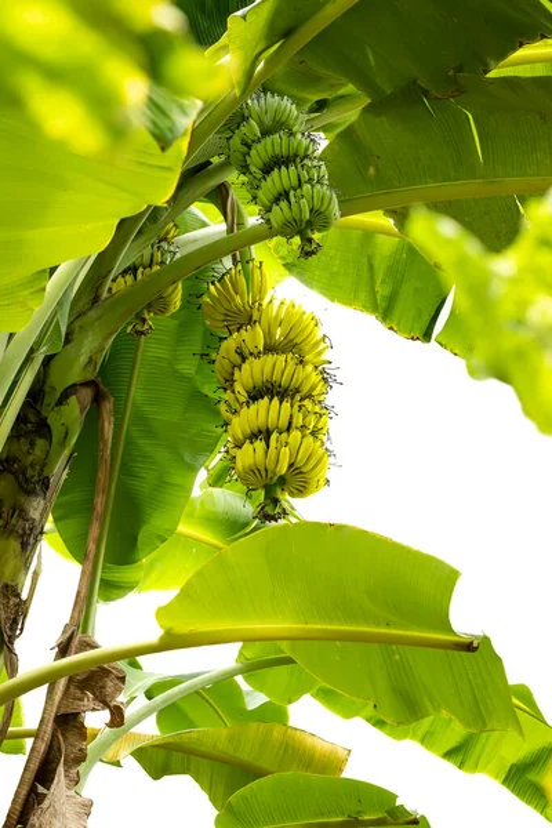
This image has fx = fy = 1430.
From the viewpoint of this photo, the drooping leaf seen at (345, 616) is 3.5 meters away.
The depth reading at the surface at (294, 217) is 3.5 meters.
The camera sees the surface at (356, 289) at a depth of 4.9 meters.
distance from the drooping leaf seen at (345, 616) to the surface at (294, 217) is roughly 1.0 meters
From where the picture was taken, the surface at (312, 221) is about 3.5 meters away.
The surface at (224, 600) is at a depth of 3.5 meters.
